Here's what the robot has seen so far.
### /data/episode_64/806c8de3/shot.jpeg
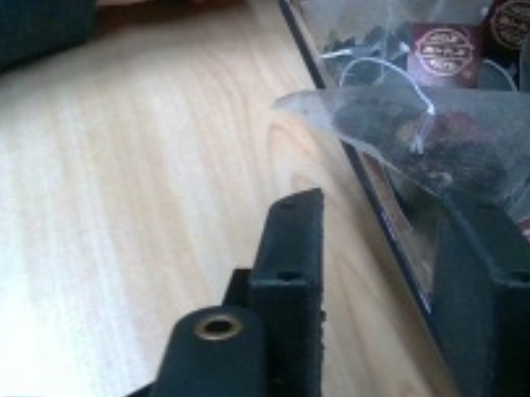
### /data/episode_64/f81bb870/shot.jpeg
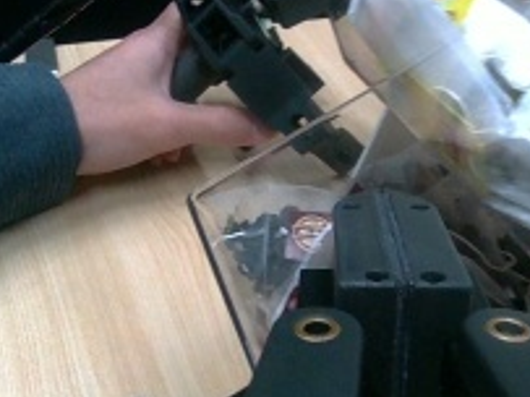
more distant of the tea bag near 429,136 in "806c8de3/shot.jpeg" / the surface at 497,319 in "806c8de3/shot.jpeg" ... The tea bag near 429,136 in "806c8de3/shot.jpeg".
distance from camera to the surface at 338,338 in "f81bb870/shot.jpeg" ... 7 cm.
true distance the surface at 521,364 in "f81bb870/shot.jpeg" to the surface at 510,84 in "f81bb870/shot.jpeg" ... 7 cm.
